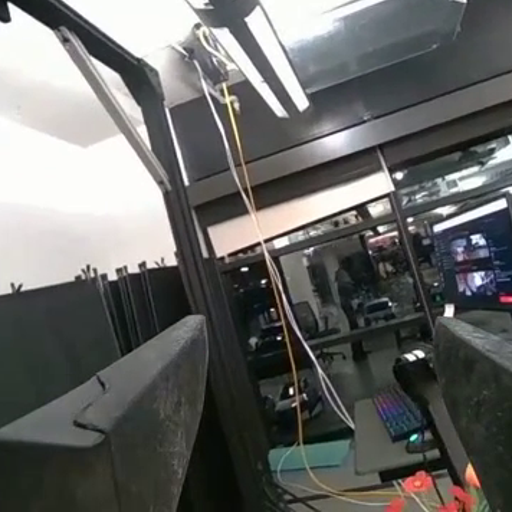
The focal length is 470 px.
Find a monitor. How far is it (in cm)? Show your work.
Position in the image: (481, 258)
Opposite edges: (470, 209), (490, 309)
Size in the image = sqrt((490 - 470)^2 + (309 - 209)^2) = 102 px
True size ≈ 30.4 cm
Distance = focal length * true size / size in the image = 470 * 30.4 / 102 = 140.1 cm
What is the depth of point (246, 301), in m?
3.721
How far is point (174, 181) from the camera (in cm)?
83.6
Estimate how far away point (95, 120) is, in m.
3.400
